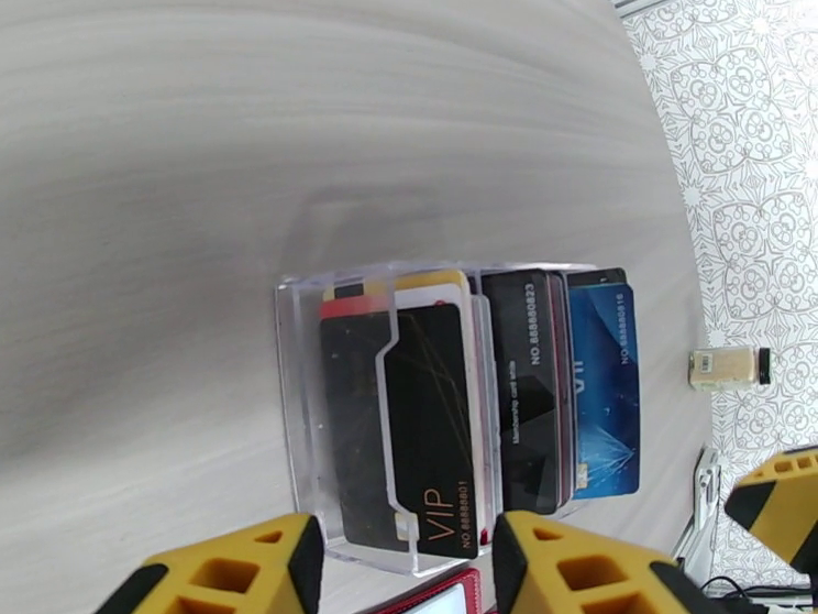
### From the camera's viewpoint, would 'go right of the blue card seen at (603,308)' be a good hint for finding the black card seen at (428,410)?
no

### After a 90-degree counterclockwise rotation of the image, is the black card seen at (428,410) positioned above or below the blue card seen at (603,308)?
below

### If the robot collected items in top-down order as shown in the photo, which of the blue card seen at (603,308) or the black card seen at (428,410) would be collected later?
the black card

